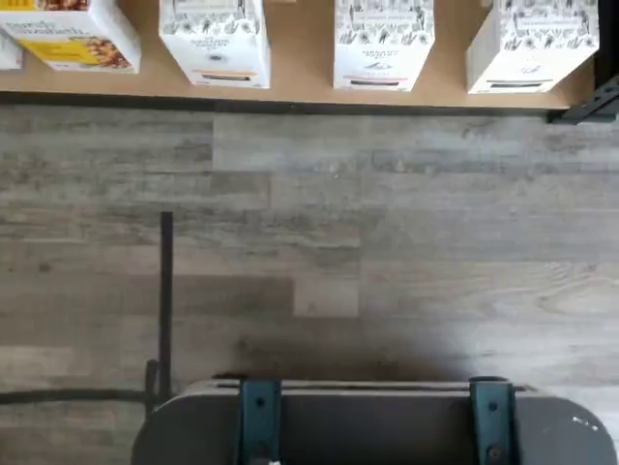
Of the two, the point at 362,400 and the point at 567,262, which is closest to the camera?
Answer: the point at 362,400
If I'm looking through this camera, how far away is the point at 471,66?
Answer: 86.4 cm or so.
What is the depth value of the point at 330,105?
Answer: 91.0 cm, roughly.
Tell me how far into the scene the point at 74,384 sits, measured from the camera.
Answer: Looks like 94.0 cm.
